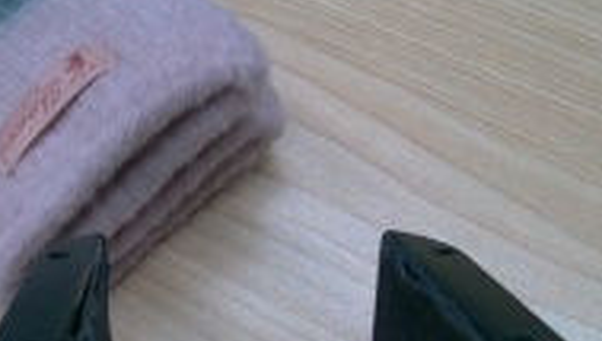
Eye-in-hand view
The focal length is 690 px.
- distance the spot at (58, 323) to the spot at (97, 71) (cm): 8
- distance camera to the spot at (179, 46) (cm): 14
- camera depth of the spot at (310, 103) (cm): 19
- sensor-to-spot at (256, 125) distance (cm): 17
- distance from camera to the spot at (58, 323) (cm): 7
